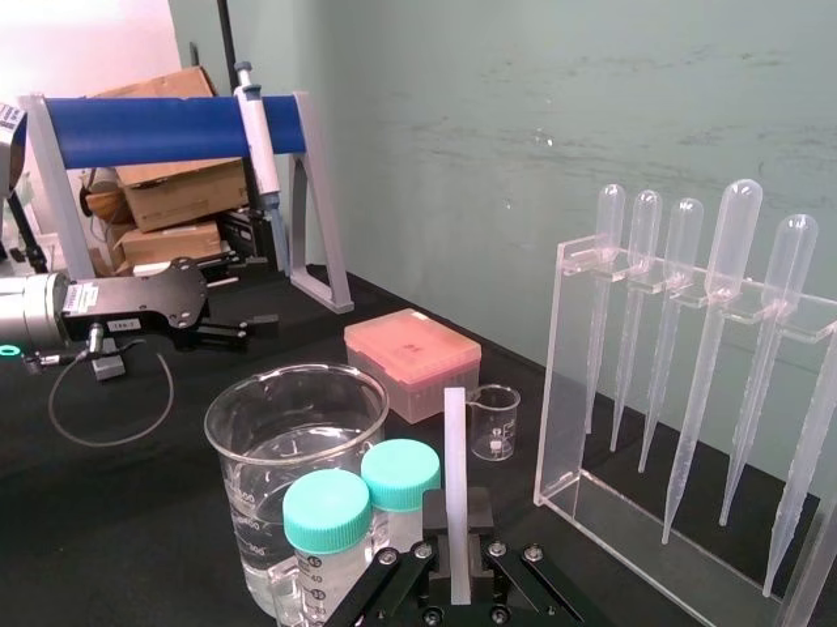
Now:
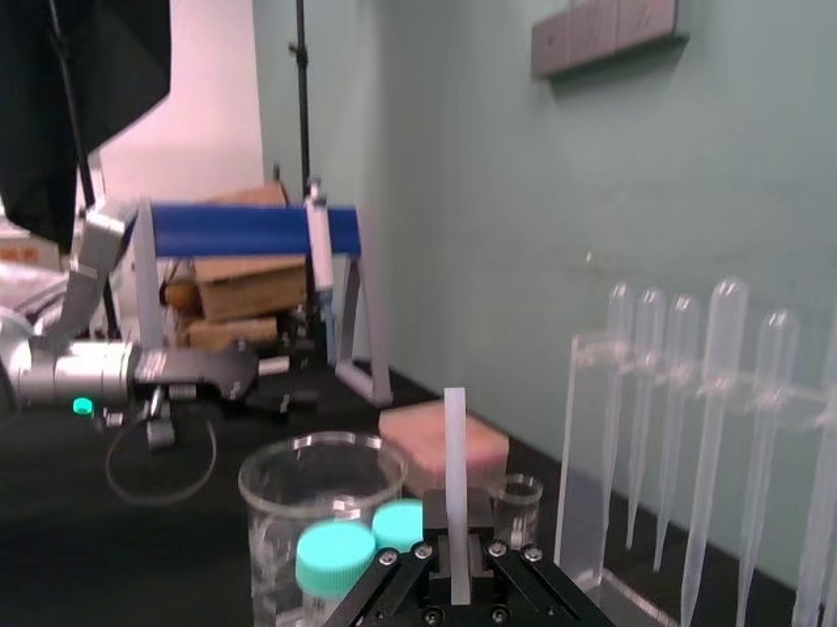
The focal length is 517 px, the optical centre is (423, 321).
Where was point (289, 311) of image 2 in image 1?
[230, 212]
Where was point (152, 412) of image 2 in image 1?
[92, 350]
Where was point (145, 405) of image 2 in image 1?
[83, 343]
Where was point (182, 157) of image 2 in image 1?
[77, 36]
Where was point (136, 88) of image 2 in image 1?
out of view
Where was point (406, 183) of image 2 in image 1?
[345, 63]
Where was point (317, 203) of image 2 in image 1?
[249, 93]
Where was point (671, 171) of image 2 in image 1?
[641, 43]
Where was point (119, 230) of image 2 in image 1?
[6, 140]
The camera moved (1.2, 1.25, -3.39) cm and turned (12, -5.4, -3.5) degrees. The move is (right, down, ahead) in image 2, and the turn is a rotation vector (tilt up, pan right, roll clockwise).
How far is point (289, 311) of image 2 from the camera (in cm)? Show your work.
In image 1: (230, 212)
Lens distortion: small
Corrected for the turn = (230, 212) rotated by (-12, 5.4, 3.5) degrees = (291, 314)
Disparity in y = 314 - 311 = 3 px, too small to triangulate
Depth by eye ≈ 194.8 cm
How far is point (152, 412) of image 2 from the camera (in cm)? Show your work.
In image 1: (92, 350)
Lens distortion: small
Corrected for the turn = (92, 350) rotated by (-12, 5.4, 3.5) degrees = (144, 438)
Disparity in y = 438 - 412 = 26 px
Pixels from centre = 438 - 321 = 117 px
Depth = (focal length × move down - pixels from centre × move ahead) / disparity = (517 × 1.25 - 117 × (-3.39)) / 26 = (646.25 - (-396.63)) / 26 = 1042.88 / 26 = 40.1 cm
